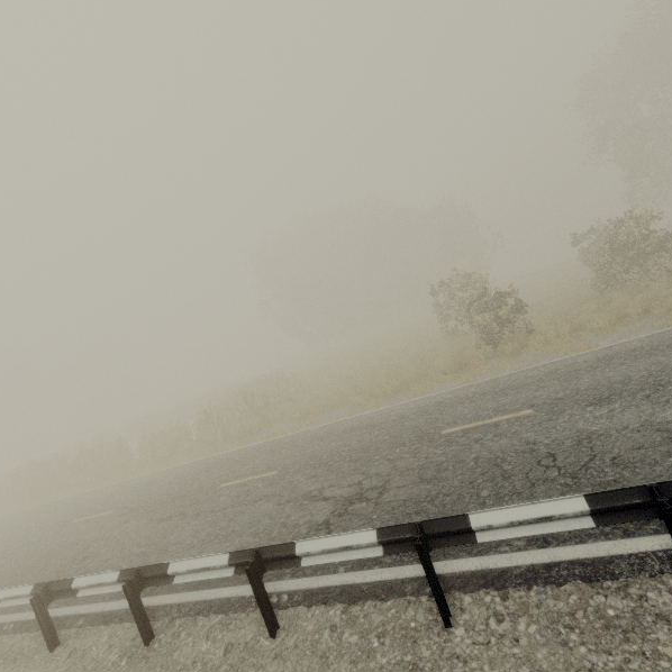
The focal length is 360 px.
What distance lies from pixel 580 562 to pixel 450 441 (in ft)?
11.3

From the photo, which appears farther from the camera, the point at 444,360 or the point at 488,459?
the point at 444,360

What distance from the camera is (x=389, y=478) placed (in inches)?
253

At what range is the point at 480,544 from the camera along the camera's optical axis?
4.21 meters

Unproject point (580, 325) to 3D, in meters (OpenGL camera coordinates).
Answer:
(8.97, 0.40, -13.41)

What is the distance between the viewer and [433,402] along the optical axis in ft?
32.7

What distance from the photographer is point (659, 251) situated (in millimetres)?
15561

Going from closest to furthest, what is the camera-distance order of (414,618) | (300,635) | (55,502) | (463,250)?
1. (414,618)
2. (300,635)
3. (55,502)
4. (463,250)

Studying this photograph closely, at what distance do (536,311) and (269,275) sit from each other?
32.5 m

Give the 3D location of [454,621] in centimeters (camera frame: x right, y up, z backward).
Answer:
(115, -278, -355)

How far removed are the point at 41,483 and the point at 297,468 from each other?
20.1 m

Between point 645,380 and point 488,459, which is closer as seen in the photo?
point 488,459

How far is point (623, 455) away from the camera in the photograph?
476 centimetres

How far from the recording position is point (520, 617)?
132 inches

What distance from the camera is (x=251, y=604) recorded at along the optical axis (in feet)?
15.5

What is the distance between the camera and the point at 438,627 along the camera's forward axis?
3.55 metres

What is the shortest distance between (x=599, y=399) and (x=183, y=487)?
1052 centimetres

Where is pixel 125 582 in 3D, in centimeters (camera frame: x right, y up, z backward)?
(-308, -360, -521)

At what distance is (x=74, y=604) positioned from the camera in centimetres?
625

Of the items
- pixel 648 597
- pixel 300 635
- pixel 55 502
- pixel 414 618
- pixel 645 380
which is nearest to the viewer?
pixel 648 597

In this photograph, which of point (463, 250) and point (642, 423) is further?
point (463, 250)

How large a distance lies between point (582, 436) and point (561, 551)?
2355mm
